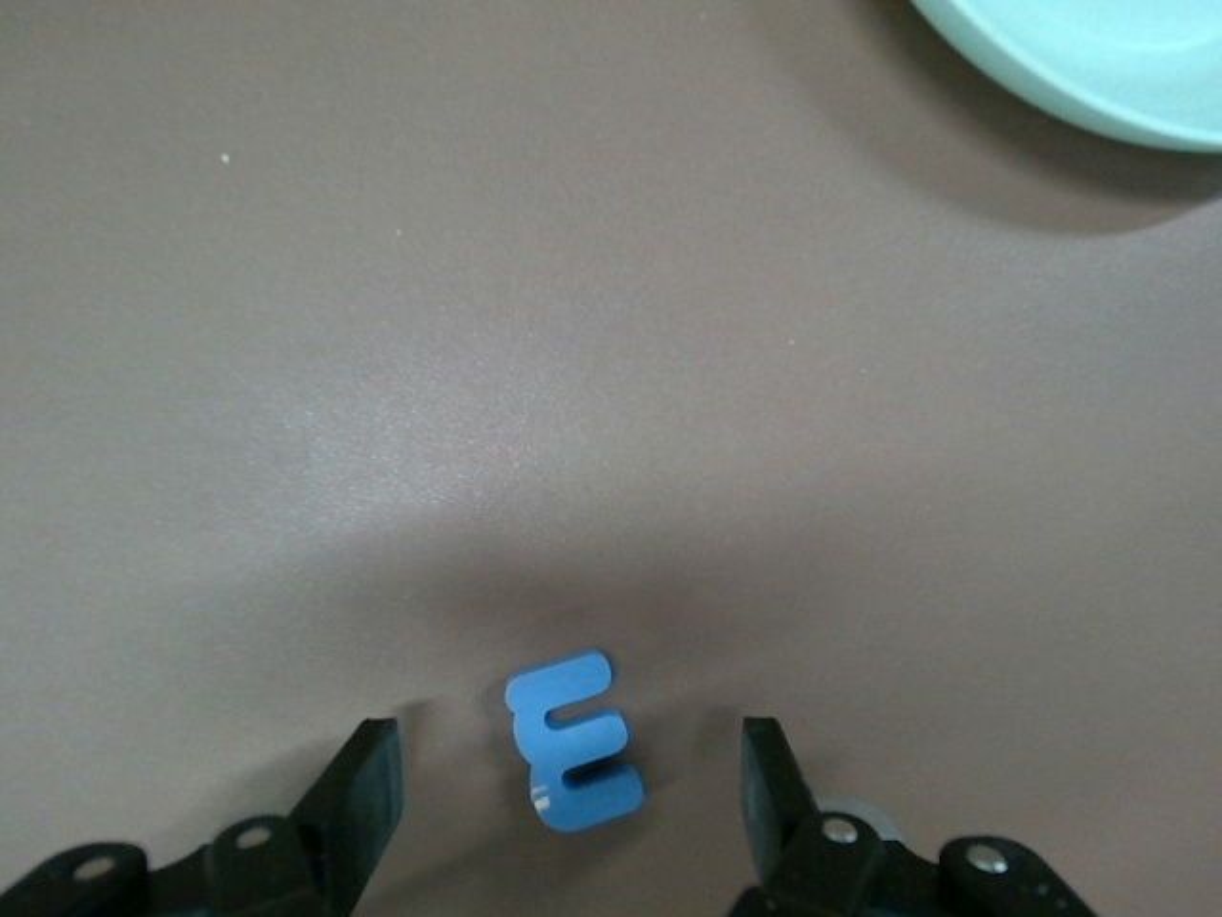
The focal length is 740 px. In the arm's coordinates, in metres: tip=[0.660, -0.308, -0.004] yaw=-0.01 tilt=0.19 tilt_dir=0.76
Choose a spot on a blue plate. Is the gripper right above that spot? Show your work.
Blue plate: at (1121, 67)
Where the gripper would land: (570, 745)
Offset right in the picture: about 0.146 m
Offset up in the picture: about 0.164 m
Picture right, in the arm's axes = (cos(yaw), sin(yaw)) = (cos(-0.01), sin(-0.01)) = (1.000, -0.010)
Picture up, in the arm's axes = (-sin(yaw), cos(yaw)) = (0.010, 1.000)
Move = offset right * picture right + offset up * picture up = 0.146 * (1.000, -0.010) + 0.164 * (0.010, 1.000) = (0.148, 0.163) m
New position = tip + move = (0.660, -0.308) + (0.148, 0.163) = (0.808, -0.145) m
Distance to move = sqrt(0.148^2 + 0.163^2) = 0.220 m
Lined up (within 0.02 m)? 0.220 >= 0.02, so no
